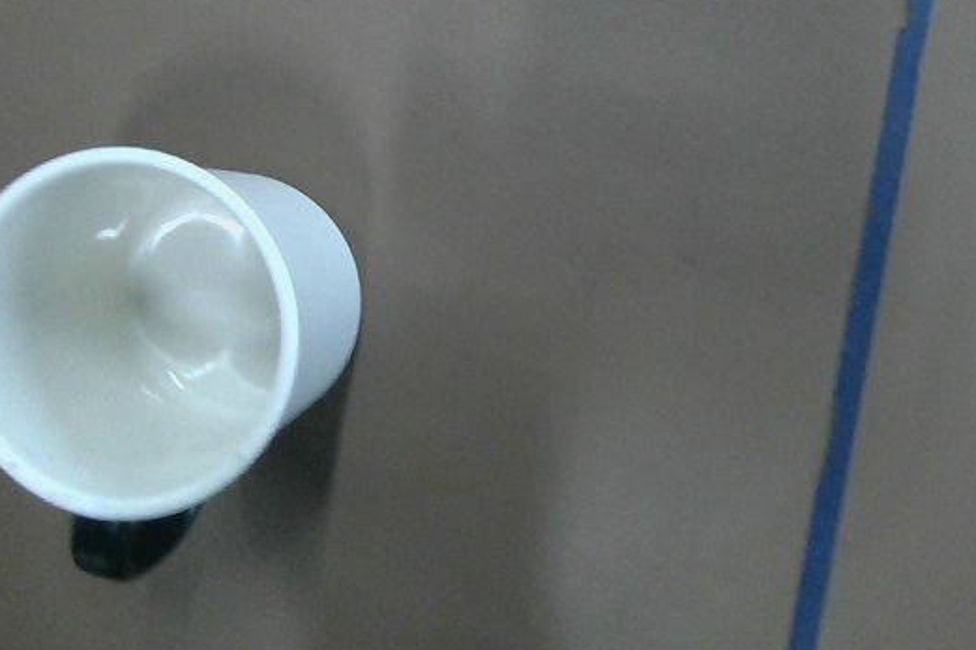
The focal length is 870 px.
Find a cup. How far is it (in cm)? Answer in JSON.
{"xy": [150, 306], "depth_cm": 30.7}
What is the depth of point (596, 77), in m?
0.306
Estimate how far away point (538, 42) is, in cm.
30.8
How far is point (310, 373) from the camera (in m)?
0.247
